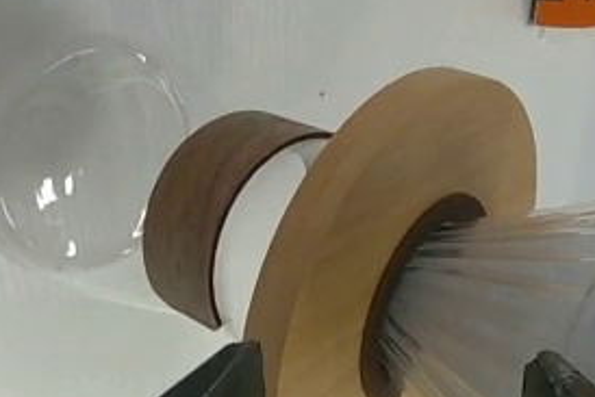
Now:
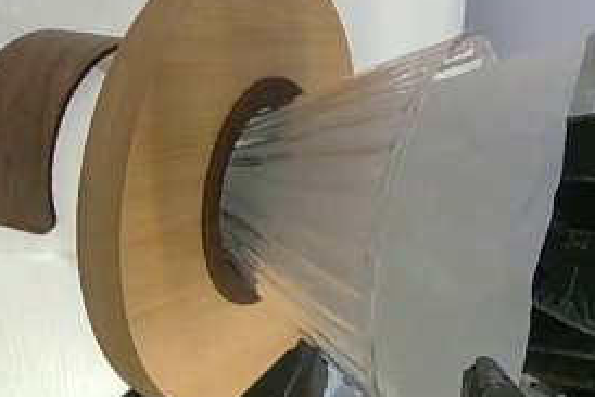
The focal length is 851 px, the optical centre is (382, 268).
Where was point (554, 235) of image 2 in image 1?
moved
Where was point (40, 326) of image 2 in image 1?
hidden
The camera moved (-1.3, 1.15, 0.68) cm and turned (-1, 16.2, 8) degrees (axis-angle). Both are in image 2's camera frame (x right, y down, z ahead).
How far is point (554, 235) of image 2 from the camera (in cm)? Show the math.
Same point in image 1: it moved, so can't triangulate
Estimated depth ≈ 18.3 cm
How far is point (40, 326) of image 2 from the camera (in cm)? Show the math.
Same point in image 1: hidden, so can't triangulate
Estimated depth ≈ 36.6 cm
